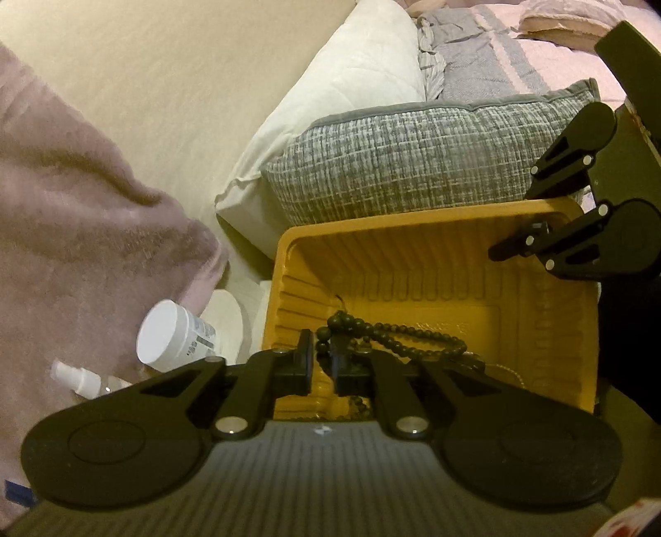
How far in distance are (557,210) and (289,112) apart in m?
0.332

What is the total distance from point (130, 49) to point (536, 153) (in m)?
0.482

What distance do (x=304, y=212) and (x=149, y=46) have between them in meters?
0.327

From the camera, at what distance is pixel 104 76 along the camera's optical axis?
0.795ft

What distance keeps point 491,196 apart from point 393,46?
0.620 metres

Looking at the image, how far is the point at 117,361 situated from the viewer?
0.218 metres

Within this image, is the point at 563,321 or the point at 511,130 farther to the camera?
the point at 511,130

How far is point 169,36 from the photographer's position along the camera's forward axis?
318 mm

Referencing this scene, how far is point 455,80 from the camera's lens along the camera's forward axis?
0.672 meters

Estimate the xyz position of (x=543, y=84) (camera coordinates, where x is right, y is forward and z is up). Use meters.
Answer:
(0.586, 0.552, 0.472)

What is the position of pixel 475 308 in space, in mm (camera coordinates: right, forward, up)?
(132, 240, -40)

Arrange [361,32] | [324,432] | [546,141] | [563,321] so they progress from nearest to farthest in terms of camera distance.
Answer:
[324,432] < [563,321] < [546,141] < [361,32]

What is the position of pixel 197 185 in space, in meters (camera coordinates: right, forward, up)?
(-0.165, 0.374, 0.102)

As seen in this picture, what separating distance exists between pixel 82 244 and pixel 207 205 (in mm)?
203

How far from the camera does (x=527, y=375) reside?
0.621 ft

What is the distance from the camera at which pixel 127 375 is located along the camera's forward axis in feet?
0.729

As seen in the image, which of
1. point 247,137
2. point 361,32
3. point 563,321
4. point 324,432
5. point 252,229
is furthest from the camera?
point 361,32

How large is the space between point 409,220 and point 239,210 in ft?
0.767

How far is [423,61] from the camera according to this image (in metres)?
0.785

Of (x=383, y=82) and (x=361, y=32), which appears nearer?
(x=383, y=82)

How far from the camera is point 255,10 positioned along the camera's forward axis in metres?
0.485

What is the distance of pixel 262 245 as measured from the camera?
43.4 centimetres

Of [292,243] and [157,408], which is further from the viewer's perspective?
[292,243]
